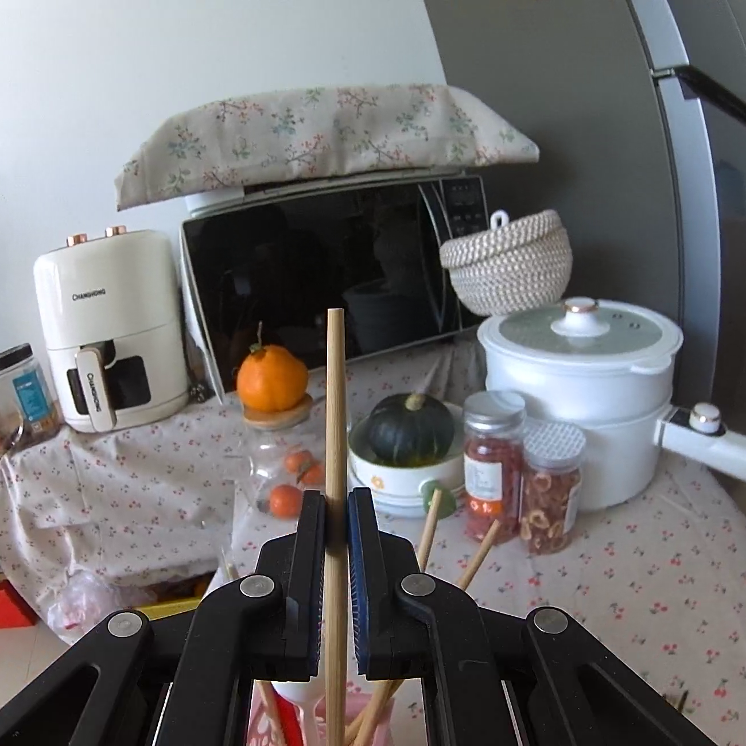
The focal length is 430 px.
Query: If a robot cleared objects in order of distance from the camera, nearest first, would the long handle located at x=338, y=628 be cleared before the squash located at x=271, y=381?
Options: no | yes
Result: yes
Query: The basket located at x=511, y=268 lands on which side, right or left, if the image is flipped side-to-side?
Options: right | left
Result: left
Query: If the photo is cropped starting at the upper edge, would the squash be removed before the long handle?
Options: no | yes
Result: yes
Query: Rotating the picture 90 degrees counterclockwise, which would sit farther left, the long handle or the squash?
Options: the squash | the long handle
Result: the squash
